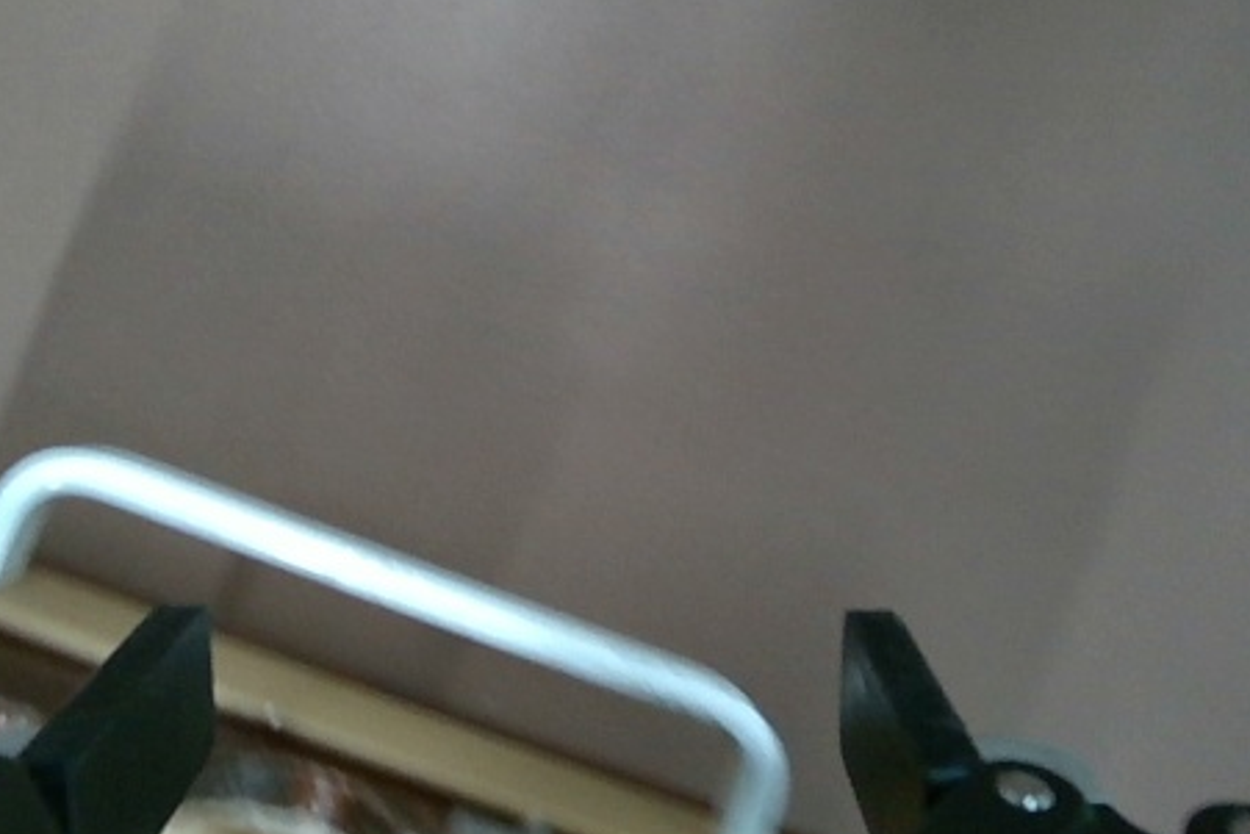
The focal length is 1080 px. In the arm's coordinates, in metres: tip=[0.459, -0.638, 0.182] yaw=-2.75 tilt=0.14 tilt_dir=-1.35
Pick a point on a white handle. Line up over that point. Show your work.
White handle: at (137, 491)
Where the gripper would land: (551, 478)
Error right in the image: about -0.105 m
Error up in the image: about 0.010 m
Image right, in the arm's axes = (cos(yaw), sin(yaw)) = (cos(-2.75), sin(-2.75)) = (-0.924, -0.382)
Image up, in the arm's axes = (-sin(yaw), cos(yaw)) = (0.382, -0.924)
Move = error right * image right + error up * image up = -0.105 * (-0.924, -0.382) + 0.010 * (0.382, -0.924) = (0.101, 0.031) m
New position = tip + move = (0.459, -0.638) + (0.101, 0.031) = (0.560, -0.607) m
Distance to move = sqrt(0.101^2 + 0.031^2) = 0.106 m
Lined up already (within 0.02 m)? 0.106 >= 0.02, so no
